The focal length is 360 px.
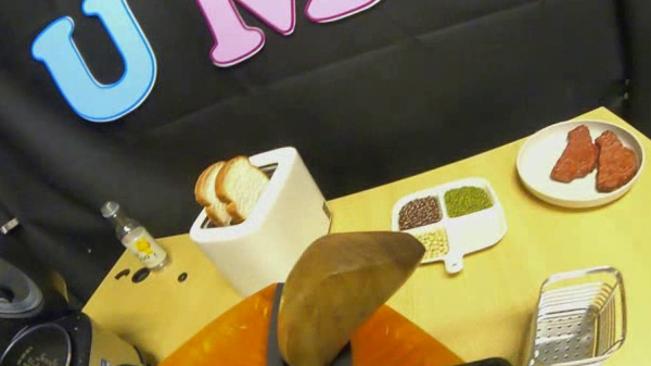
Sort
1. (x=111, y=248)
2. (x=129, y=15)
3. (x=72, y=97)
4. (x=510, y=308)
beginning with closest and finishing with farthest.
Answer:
(x=510, y=308)
(x=129, y=15)
(x=72, y=97)
(x=111, y=248)

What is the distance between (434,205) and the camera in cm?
53.8

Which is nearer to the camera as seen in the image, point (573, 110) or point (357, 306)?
point (357, 306)

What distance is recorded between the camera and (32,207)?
2.881ft

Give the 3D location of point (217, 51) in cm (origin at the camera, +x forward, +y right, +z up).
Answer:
(59.8, -20.6, 28.0)

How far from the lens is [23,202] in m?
0.87

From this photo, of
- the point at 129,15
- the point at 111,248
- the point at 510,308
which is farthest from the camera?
the point at 111,248

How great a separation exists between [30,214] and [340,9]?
1221 millimetres

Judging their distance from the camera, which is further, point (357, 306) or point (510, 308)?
point (510, 308)

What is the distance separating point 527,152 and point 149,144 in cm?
77.6

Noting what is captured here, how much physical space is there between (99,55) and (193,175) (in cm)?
38.5

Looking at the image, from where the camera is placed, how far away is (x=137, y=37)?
57.5 centimetres

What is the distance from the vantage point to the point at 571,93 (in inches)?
26.29

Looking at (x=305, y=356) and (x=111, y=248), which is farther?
(x=111, y=248)

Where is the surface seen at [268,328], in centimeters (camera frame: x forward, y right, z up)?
(11.0, -1.8, -5.7)

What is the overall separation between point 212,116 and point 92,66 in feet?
1.05

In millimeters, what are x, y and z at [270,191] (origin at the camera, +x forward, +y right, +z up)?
(467, -73, -14)

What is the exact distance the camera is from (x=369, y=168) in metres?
0.76

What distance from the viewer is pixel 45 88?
64.2 cm

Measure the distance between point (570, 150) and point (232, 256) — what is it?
0.55m

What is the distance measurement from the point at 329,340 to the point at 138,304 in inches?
27.52

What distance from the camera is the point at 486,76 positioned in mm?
644

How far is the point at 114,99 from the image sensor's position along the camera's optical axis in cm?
65.5
